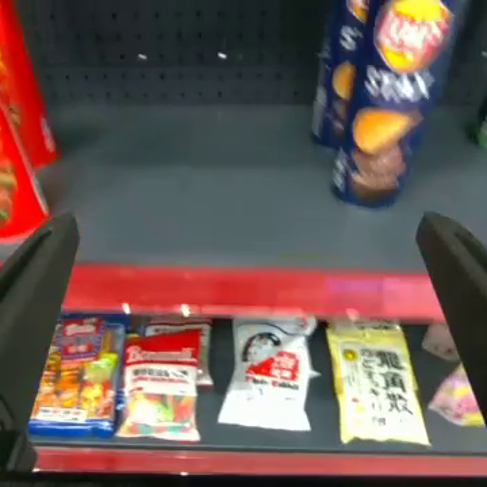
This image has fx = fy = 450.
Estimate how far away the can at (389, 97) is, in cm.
30.8
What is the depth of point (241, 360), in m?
0.741
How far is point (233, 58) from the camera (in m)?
0.544
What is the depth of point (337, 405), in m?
0.716
